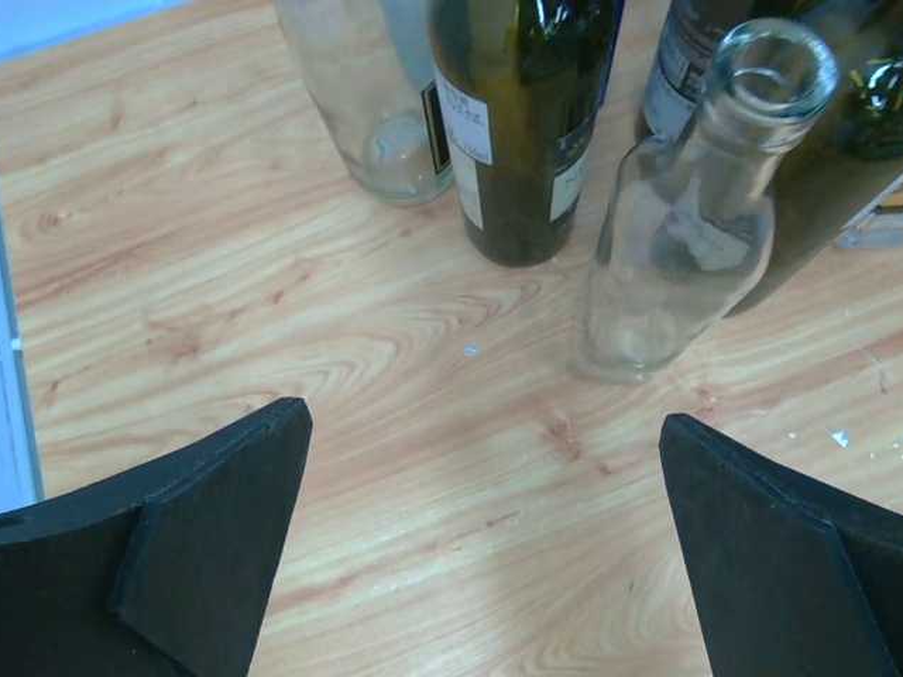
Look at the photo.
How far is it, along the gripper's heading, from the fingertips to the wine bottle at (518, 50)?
About 0.143 metres, forward only.
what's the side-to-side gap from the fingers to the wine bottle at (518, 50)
Something like 0.010 metres to the right.
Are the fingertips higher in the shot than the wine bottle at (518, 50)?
No.
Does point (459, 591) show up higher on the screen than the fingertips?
No.
